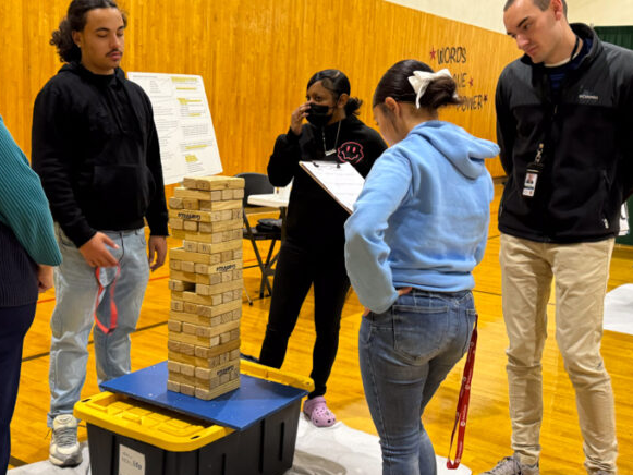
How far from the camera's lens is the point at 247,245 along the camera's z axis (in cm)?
779

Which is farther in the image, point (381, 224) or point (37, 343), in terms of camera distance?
point (37, 343)

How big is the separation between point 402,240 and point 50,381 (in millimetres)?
1590

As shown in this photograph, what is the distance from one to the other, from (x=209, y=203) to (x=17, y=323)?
0.99m

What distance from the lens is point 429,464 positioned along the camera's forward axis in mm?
2041

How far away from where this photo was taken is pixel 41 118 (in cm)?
244

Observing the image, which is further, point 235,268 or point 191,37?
point 191,37

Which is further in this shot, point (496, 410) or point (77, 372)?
point (496, 410)

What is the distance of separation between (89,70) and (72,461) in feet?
4.69

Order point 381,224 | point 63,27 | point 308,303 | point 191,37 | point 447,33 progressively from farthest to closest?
point 447,33 > point 191,37 > point 308,303 > point 63,27 > point 381,224

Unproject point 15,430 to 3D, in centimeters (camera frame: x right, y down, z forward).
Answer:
(-127, 82, 303)

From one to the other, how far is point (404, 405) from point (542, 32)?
4.48 feet

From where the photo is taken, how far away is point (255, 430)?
8.27 feet

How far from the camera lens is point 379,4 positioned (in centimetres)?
1111

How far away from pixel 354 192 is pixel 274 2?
683 cm

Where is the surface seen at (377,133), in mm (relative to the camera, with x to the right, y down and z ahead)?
(248, -426, 3024)

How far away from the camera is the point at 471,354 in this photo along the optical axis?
2135 millimetres

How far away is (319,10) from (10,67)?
4.75 m

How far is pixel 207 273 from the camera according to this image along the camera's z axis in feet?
7.92

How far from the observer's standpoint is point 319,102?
301 cm

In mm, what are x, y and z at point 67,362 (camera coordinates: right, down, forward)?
(-925, 462, 2671)

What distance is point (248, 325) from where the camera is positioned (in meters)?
4.84

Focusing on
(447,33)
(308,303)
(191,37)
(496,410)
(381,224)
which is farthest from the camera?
(447,33)
